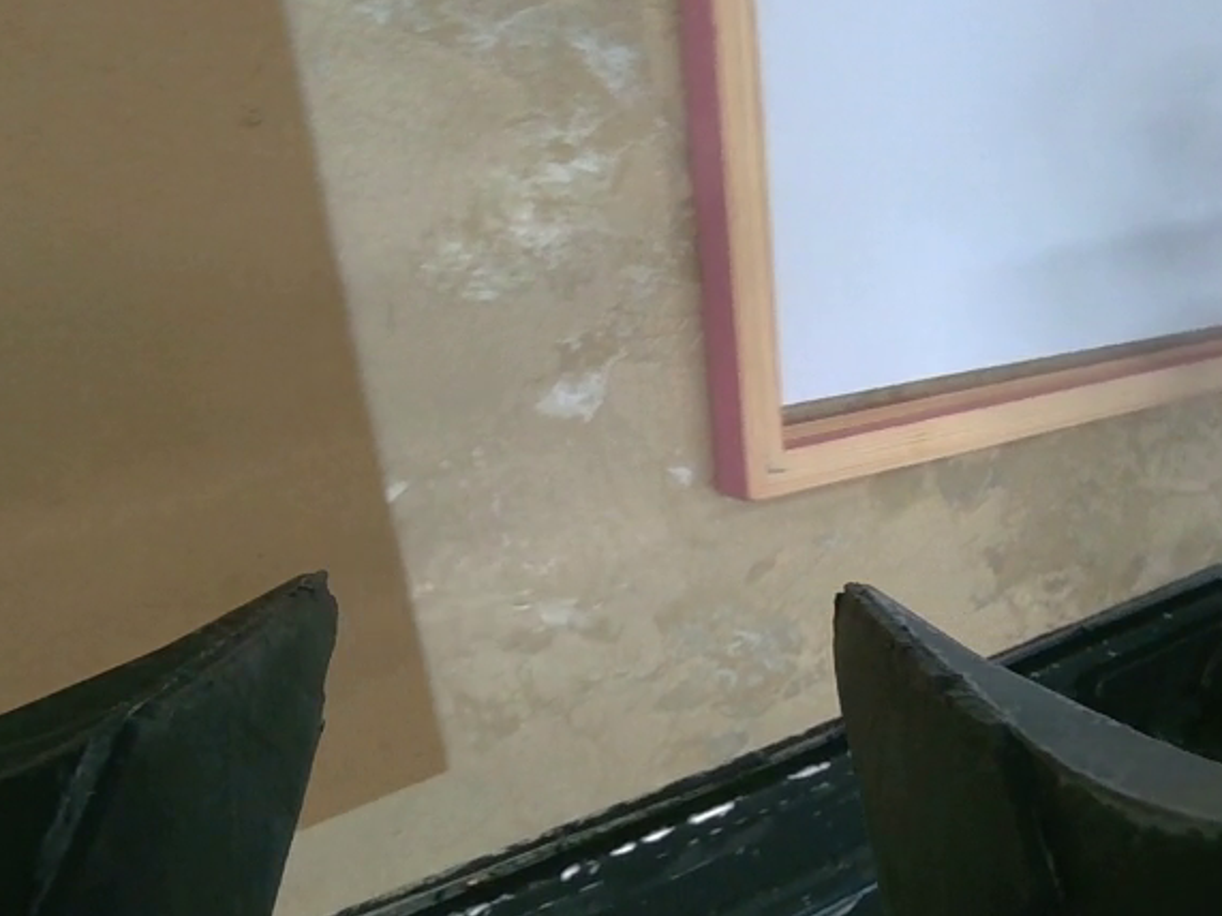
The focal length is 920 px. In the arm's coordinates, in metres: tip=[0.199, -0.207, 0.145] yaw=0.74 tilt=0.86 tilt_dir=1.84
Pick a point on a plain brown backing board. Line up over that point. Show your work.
Plain brown backing board: at (43, 439)
Going straight down, the gripper lands at: (391, 495)
Offset right in the picture ~ -0.084 m
Offset up in the picture ~ 0.018 m
Picture right, in the arm's axes = (cos(yaw), sin(yaw)) = (cos(0.74), sin(0.74)) = (0.738, 0.674)
Picture up, in the arm's axes = (-sin(yaw), cos(yaw)) = (-0.674, 0.738)
Move = offset right * picture right + offset up * picture up = -0.084 * (0.738, 0.674) + 0.018 * (-0.674, 0.738) = (-0.074, -0.043) m
Target = tip + move = (0.199, -0.207) + (-0.074, -0.043) = (0.125, -0.250) m
Distance to move = sqrt((-0.074)**2 + (-0.043)**2) = 0.086 m
Lined up already (within 0.02 m)? 0.086 >= 0.02, so no
